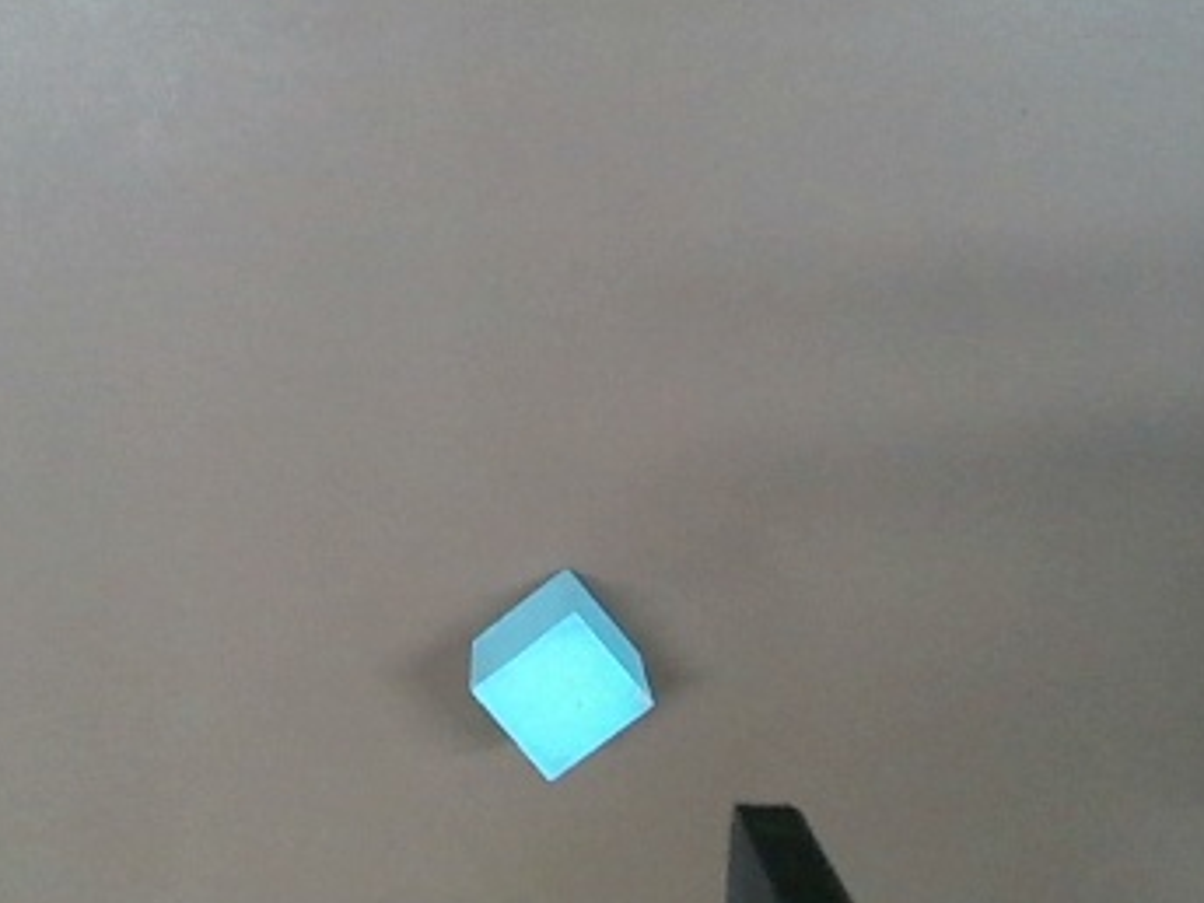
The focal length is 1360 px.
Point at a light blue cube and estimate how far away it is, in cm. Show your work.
Position in the image: (558, 670)
Opposite edges: (507, 613), (611, 740)
Size in the image = sqrt((611 - 507)^2 + (740 - 613)^2) = 164 px
Physical size ≈ 7.7 cm
Depth = focal length * physical size / size in the image = 1360 * 7.7 / 164 = 63.9 cm
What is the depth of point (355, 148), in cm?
63.3
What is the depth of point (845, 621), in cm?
66.8
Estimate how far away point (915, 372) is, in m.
0.644
